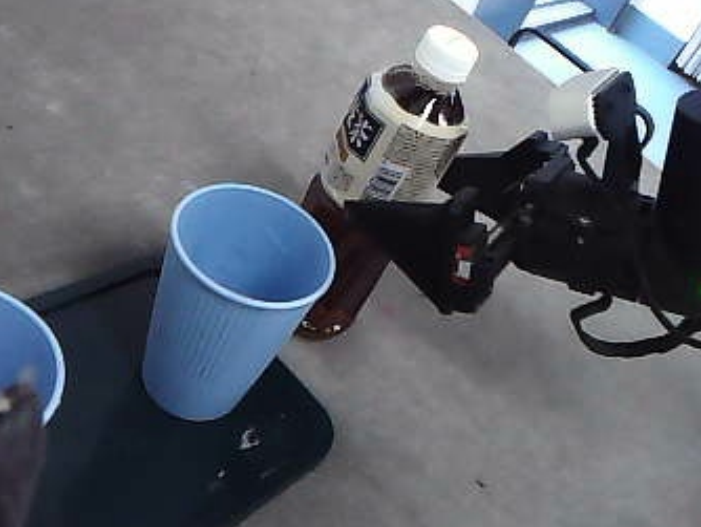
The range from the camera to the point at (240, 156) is 0.715 metres.
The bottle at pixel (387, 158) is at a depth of 0.514 metres.
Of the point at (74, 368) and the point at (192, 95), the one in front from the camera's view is the point at (74, 368).
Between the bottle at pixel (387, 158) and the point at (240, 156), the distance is 0.227 metres.
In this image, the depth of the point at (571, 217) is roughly 0.476 metres.
